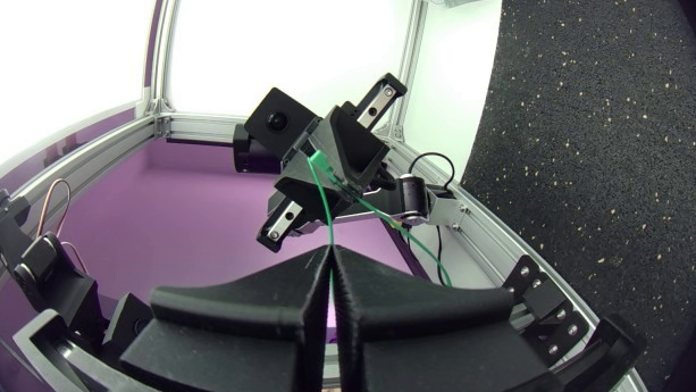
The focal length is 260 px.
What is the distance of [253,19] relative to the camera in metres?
0.570

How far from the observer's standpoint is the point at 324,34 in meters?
0.638

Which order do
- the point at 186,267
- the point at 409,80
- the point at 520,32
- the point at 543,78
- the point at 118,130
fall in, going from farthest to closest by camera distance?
the point at 186,267 > the point at 409,80 > the point at 118,130 > the point at 520,32 > the point at 543,78

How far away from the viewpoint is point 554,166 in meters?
0.280

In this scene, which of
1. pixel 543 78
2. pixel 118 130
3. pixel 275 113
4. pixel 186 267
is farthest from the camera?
pixel 186 267

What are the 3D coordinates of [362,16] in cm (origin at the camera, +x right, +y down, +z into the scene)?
(5.1, -53.0, 63.1)

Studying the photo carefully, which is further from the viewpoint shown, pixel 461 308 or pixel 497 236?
pixel 497 236

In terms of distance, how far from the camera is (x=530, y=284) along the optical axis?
0.272m

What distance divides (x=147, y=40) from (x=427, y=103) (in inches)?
32.09

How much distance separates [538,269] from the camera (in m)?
0.268

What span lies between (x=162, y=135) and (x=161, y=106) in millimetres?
90

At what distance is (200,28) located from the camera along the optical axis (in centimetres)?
53.7

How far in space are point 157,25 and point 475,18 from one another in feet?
2.763

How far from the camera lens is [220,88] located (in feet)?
2.095

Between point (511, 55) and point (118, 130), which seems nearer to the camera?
point (511, 55)

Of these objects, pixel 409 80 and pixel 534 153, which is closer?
pixel 534 153

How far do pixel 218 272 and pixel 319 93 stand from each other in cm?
125.2

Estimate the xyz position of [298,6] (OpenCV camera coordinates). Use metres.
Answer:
(-0.136, -0.539, 0.580)

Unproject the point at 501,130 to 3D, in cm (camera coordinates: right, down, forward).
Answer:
(27.0, -11.1, 38.5)

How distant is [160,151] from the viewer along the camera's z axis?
8.088ft

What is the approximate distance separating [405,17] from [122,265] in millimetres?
1962

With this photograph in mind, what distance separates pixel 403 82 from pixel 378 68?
3.44 inches

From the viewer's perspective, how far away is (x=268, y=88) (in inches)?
26.61
